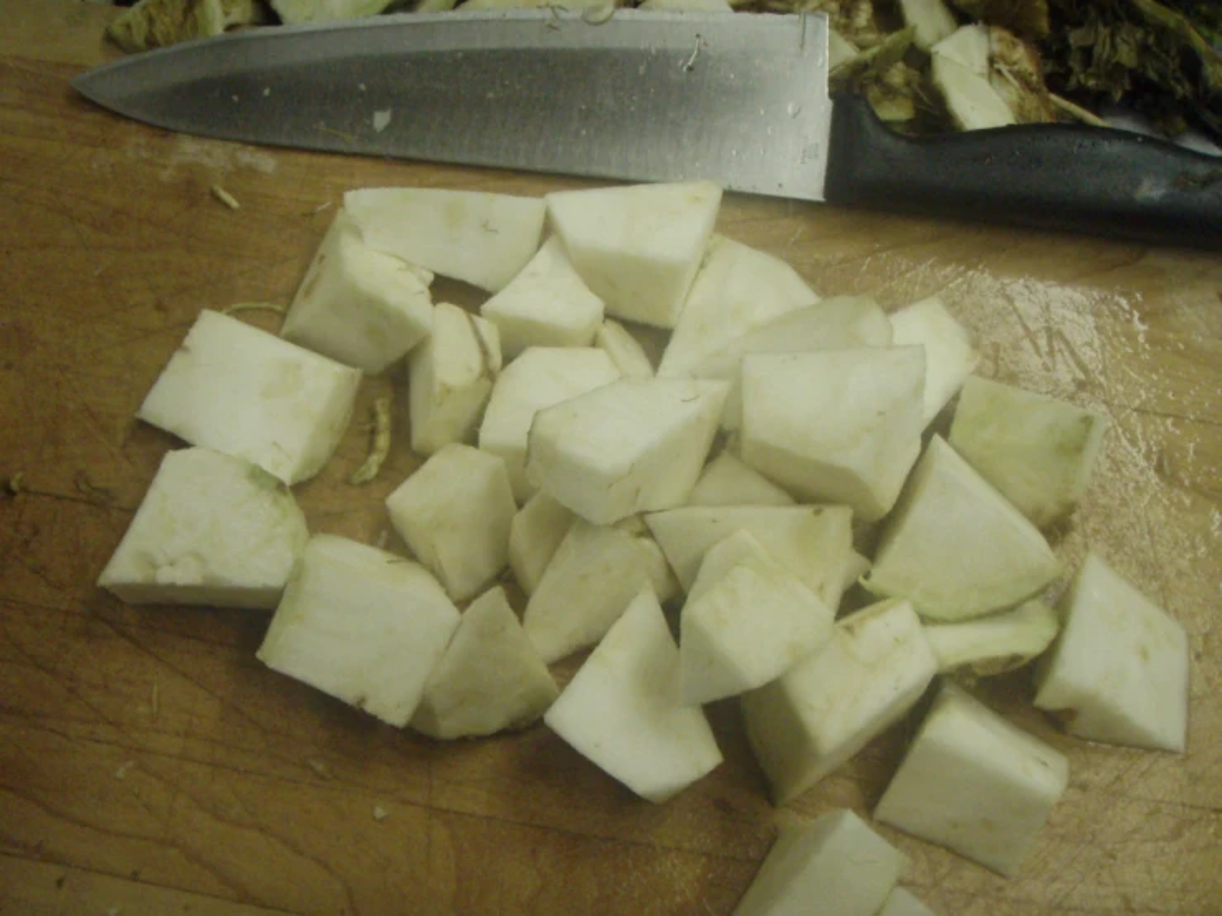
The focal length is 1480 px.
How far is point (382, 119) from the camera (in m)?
0.401
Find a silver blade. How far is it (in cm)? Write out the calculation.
Position in the image: (510, 90)
Edges: (73, 83), (827, 103)
Size in pixels = √((827 - 73)² + (103 - 83)²) = 754 px
Real size ≈ 20.3 cm
Depth = focal length · real size / size in pixels = 1480 · 20.3 / 754 = 39.8 cm
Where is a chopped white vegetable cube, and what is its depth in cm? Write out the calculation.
Position in the image: (253, 397)
Edges: (162, 372), (348, 422)
Size in pixels = √((348 - 162)² + (422 - 372)²) = 193 px
Real size ≈ 4.7 cm
Depth = focal length · real size / size in pixels = 1480 · 4.7 / 193 = 36.0 cm
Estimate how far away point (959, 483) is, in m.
0.355
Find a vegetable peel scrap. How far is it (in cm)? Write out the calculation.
Position in the image: (376, 443)
Edges: (362, 483), (387, 397)
Size in pixels = √((387 - 362)² + (483 - 397)²) = 90 px
Real size ≈ 2.3 cm
Depth = focal length · real size / size in pixels = 1480 · 2.3 / 90 = 37.8 cm
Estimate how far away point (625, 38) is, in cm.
40.0
